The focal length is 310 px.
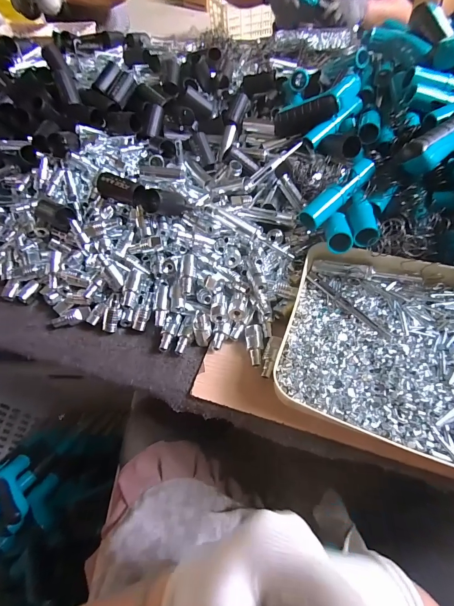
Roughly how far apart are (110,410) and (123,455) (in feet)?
1.45

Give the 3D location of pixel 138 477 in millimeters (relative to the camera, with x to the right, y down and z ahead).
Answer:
(-128, 253, 448)

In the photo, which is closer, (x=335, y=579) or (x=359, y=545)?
(x=335, y=579)

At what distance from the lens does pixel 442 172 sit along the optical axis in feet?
1.35

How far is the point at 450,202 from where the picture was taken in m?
0.41

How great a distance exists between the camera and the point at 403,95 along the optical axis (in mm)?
459

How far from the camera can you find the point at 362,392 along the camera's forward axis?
0.31 metres

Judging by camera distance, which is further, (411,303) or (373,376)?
(411,303)

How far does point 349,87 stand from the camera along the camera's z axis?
48.3 centimetres

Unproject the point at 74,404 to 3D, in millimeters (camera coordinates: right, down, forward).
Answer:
(-437, 291, 886)

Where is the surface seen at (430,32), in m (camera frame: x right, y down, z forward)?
(0.329, -0.438, 0.501)

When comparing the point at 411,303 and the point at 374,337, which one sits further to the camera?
the point at 411,303

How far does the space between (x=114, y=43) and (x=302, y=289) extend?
80.3cm

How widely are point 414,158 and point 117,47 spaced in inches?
30.44

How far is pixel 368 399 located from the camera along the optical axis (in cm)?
30.4

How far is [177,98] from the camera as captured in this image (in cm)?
66.5

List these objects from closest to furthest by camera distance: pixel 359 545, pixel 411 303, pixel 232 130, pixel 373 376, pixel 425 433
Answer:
pixel 425 433
pixel 373 376
pixel 411 303
pixel 359 545
pixel 232 130

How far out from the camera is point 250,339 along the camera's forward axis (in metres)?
0.38

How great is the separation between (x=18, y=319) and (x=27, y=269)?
0.248ft

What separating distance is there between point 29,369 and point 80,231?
600mm

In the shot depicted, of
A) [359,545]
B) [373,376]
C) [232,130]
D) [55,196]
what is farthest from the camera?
[232,130]

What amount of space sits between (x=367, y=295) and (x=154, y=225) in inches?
11.72

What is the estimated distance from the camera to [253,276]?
0.38 m
